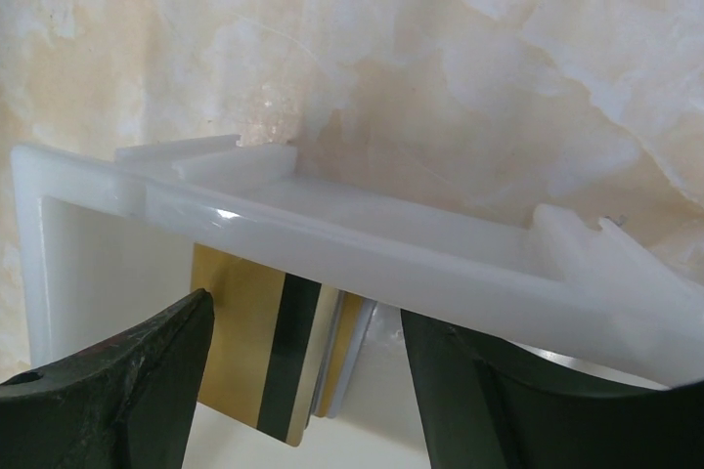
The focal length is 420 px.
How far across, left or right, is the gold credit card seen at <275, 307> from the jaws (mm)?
Maybe 11 millimeters to the left.

